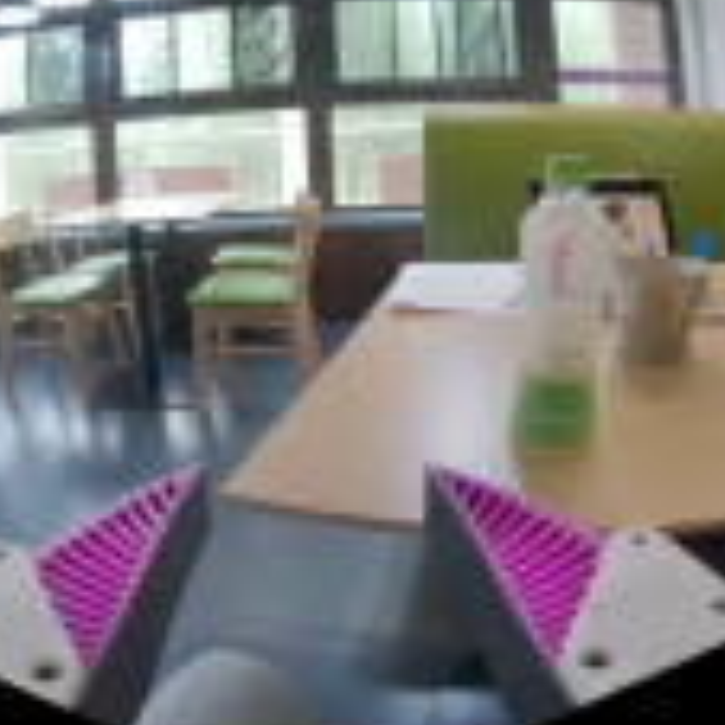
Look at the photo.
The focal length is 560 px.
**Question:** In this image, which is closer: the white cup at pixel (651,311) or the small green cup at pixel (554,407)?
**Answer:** small green cup

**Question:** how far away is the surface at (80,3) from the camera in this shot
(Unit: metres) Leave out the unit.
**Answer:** 2.569

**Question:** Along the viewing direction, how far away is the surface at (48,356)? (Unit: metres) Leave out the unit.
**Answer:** 2.899

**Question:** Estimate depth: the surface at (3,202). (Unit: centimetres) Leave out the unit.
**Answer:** 301.2

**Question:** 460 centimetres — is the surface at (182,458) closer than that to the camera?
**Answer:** yep

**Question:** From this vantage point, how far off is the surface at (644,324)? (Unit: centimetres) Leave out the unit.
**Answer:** 47.9

